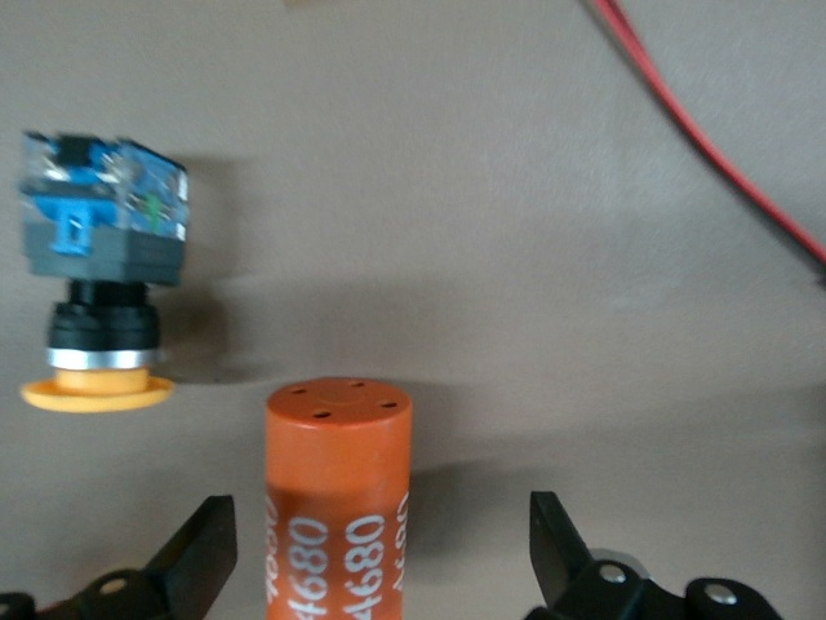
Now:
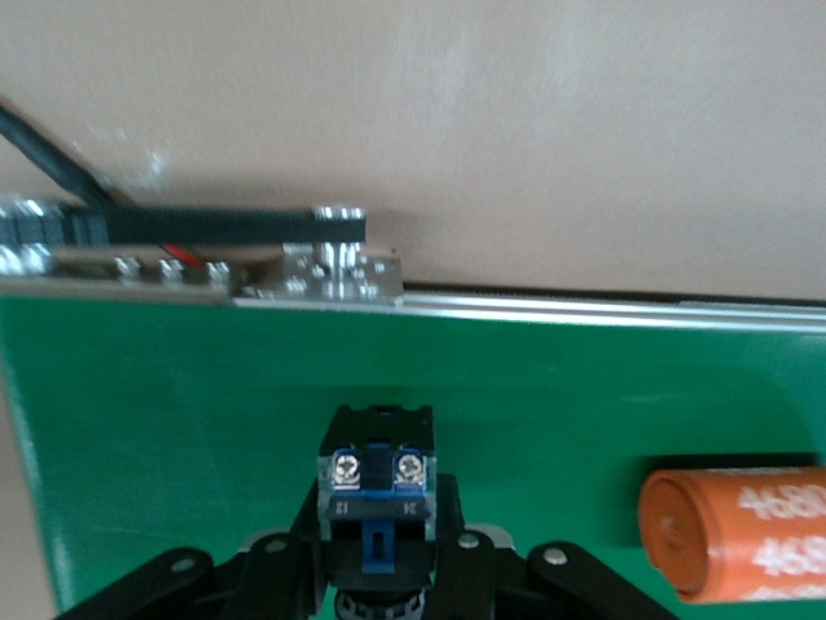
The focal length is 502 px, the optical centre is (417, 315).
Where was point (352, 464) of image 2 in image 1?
moved
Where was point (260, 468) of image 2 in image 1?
out of view
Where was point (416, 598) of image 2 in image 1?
moved
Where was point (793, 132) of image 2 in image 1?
out of view
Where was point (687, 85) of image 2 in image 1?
out of view
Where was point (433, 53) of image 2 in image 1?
out of view
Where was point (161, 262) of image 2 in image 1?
out of view
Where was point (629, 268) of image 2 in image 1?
out of view
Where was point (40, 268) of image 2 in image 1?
out of view
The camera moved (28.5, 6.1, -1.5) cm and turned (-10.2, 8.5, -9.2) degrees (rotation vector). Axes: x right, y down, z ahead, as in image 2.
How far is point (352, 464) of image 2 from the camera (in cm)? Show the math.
Match in image 1: it moved, so can't triangulate
Estimated depth: about 11.8 cm
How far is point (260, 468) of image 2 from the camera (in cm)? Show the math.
Match in image 1: out of view, so can't triangulate
Estimated depth: about 18.1 cm
